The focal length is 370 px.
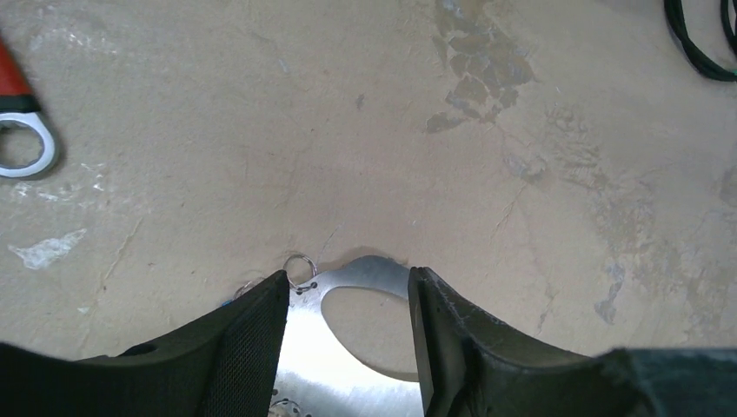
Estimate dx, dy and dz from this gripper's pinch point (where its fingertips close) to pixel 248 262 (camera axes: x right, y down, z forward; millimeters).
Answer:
(-67, 6, 76)

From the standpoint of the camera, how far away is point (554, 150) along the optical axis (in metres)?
0.321

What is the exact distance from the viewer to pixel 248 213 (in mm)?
224

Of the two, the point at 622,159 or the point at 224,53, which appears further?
the point at 622,159

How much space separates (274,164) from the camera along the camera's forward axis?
22.9cm

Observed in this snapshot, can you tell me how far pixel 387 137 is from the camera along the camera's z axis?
25.9cm

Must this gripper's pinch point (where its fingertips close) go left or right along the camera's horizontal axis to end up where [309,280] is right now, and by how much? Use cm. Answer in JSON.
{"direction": "left", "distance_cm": 3.3}

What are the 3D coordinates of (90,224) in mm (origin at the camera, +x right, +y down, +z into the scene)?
(-148, 7, 193)

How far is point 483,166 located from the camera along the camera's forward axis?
0.957 feet

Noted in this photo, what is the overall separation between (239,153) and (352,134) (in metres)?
0.073

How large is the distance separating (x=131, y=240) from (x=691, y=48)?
0.524 m

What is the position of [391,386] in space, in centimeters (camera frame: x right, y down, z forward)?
(1.2, 12.3, 26.3)

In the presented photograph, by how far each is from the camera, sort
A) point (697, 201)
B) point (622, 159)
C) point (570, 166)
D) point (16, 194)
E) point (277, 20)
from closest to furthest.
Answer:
point (16, 194) < point (277, 20) < point (570, 166) < point (622, 159) < point (697, 201)

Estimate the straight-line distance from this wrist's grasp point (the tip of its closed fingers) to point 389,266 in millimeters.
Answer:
115

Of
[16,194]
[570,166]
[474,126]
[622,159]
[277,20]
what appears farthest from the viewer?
[622,159]

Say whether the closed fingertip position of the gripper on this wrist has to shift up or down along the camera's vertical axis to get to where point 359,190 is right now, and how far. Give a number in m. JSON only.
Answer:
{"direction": "up", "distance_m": 0.038}

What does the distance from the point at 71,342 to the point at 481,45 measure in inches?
12.84

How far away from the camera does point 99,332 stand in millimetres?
195

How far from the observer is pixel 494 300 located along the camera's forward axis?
0.978 feet

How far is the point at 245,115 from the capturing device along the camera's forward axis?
0.222 m

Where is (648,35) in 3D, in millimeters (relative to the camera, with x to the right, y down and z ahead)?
(275, -177, 370)

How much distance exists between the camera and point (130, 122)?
19.9cm

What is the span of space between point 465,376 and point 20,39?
248mm

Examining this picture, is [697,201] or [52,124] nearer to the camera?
[52,124]

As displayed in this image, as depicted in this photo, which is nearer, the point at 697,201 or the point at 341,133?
the point at 341,133

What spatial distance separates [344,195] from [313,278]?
57 mm

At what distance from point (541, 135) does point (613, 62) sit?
119 millimetres
